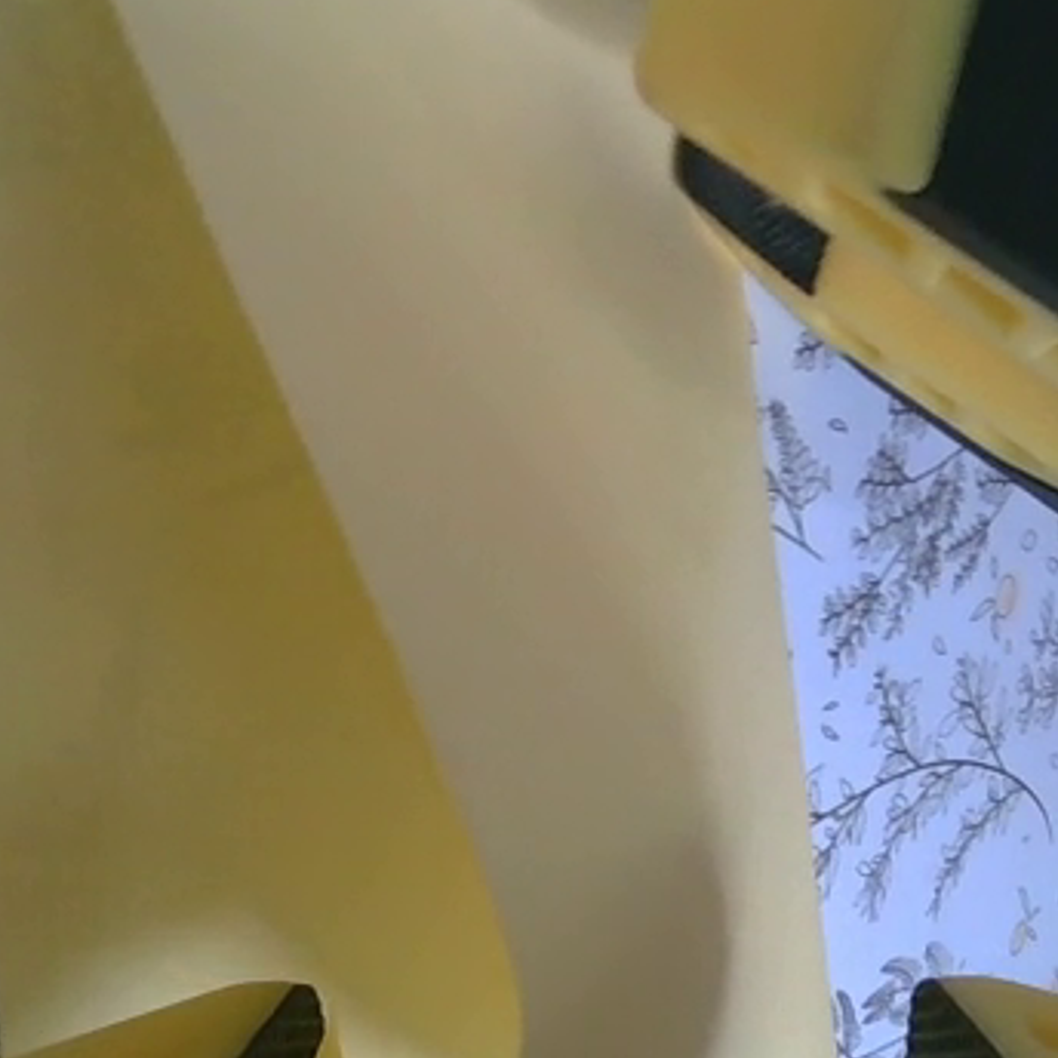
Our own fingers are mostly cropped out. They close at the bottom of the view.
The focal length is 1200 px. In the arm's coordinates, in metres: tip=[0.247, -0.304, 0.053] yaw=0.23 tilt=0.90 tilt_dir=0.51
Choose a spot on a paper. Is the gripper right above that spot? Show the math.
Paper: at (398, 625)
Going straight down, the gripper lands at: (314, 888)
Gap right in the picture ≈ 0.010 m
Gap up in the picture ≈ 0.024 m
Picture right, in the arm's axes = (cos(yaw), sin(yaw)) = (cos(0.23), sin(0.23)) = (0.974, 0.228)
Picture up, in the arm's axes = (-sin(yaw), cos(yaw)) = (-0.228, 0.974)
Move = gap right × picture right + gap up × picture up = 0.010 × (0.974, 0.228) + 0.024 × (-0.228, 0.974) = (0.004, 0.026) m
Goal = tip + move = (0.247, -0.304) + (0.004, 0.026) = (0.251, -0.278) m
Length of the move = √(0.004² + 0.026²) = 0.026 m
Lined up (within 0.02 m)? 0.026 ≥ 0.02, so no
